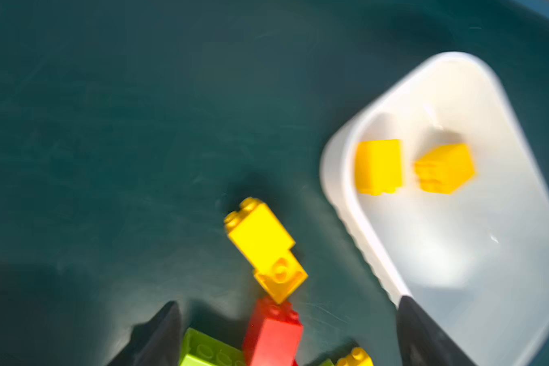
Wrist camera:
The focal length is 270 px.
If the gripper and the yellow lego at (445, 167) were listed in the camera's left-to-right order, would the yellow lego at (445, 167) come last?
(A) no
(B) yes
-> (B) yes
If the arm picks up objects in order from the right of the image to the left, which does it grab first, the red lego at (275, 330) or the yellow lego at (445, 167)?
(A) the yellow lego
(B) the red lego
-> (A) the yellow lego
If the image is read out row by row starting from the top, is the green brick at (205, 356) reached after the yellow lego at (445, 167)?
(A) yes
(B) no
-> (A) yes
